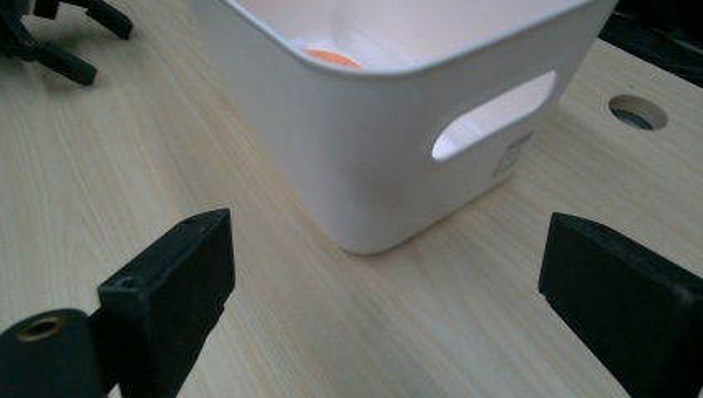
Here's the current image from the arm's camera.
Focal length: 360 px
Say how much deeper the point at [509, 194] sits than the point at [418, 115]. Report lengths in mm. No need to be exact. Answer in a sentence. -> The difference in camera distance, the point at [509, 194] minus the point at [418, 115], is 135 mm.
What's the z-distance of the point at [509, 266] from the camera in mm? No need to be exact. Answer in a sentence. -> Along the camera's viewing axis, the point at [509, 266] is 239 mm out.
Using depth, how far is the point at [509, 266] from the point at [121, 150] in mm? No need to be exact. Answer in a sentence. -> The straight-line distance between the point at [509, 266] and the point at [121, 150] is 314 mm.
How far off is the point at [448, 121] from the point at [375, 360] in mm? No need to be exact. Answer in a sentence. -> distance from the point at [375, 360] to the point at [448, 121] is roughly 138 mm
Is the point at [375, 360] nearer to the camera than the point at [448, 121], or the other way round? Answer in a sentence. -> Out of the point at [448, 121] and the point at [375, 360], closest to the camera is the point at [448, 121].
